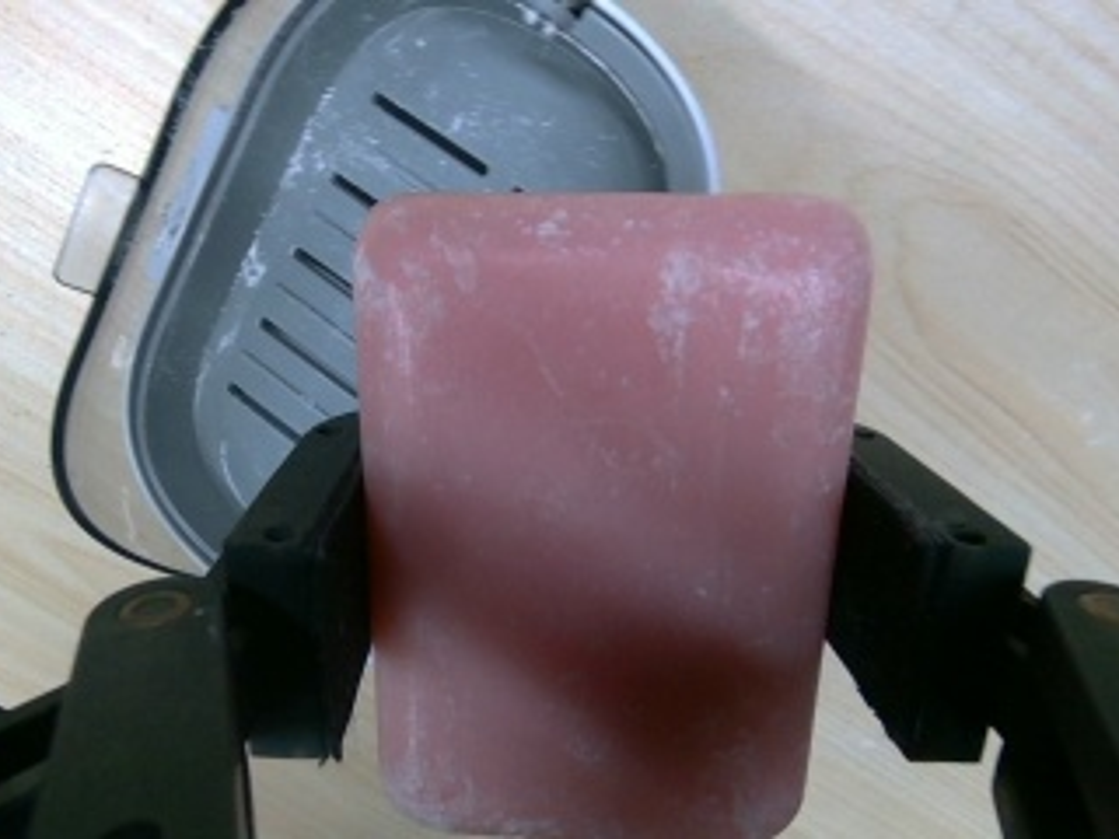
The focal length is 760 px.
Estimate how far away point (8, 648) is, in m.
0.220
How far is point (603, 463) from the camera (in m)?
0.074
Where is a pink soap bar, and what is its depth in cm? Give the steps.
Pixel: (613, 337)
Opposite edges: (372, 517), (837, 517)
Span in the image = 837 - 372 = 465 px
True span ≈ 4.7 cm
Distance from the camera = focal length * true span / span in the image = 760 * 4.7 / 465 = 7.7 cm
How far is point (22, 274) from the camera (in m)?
0.182
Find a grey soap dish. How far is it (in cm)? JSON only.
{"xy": [358, 99], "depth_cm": 14.2}
